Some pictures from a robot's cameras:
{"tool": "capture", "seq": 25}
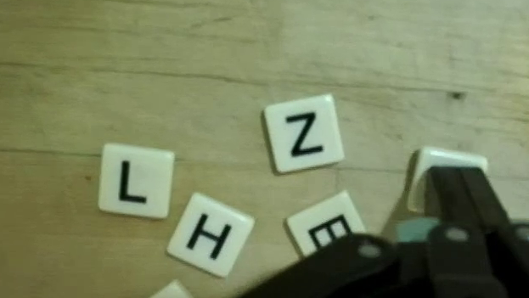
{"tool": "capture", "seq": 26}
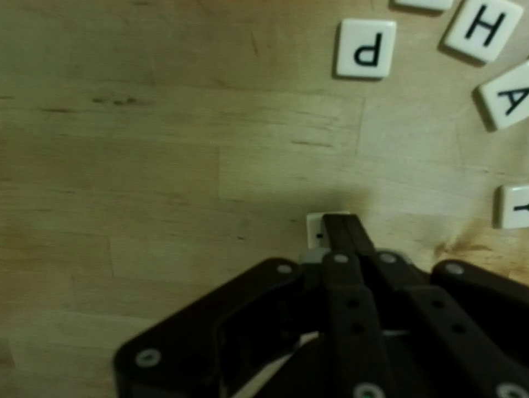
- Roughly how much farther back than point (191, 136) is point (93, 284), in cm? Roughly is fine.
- 4 centimetres
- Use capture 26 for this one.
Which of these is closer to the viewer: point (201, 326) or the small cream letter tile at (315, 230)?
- Point (201, 326)
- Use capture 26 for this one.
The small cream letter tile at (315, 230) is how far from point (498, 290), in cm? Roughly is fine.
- 8 centimetres
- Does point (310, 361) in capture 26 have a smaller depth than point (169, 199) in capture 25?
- Yes
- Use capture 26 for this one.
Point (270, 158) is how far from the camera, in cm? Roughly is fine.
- 17 centimetres
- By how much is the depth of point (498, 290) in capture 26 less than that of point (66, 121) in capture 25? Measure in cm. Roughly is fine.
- 7 centimetres
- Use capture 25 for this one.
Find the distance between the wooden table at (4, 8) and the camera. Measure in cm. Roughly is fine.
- 17 centimetres
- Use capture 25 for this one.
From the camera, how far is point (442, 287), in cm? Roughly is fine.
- 10 centimetres
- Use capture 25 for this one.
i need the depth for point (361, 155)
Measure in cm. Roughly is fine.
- 17 centimetres
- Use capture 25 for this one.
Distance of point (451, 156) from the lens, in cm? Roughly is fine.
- 17 centimetres
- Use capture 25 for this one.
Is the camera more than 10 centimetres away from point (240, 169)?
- Yes
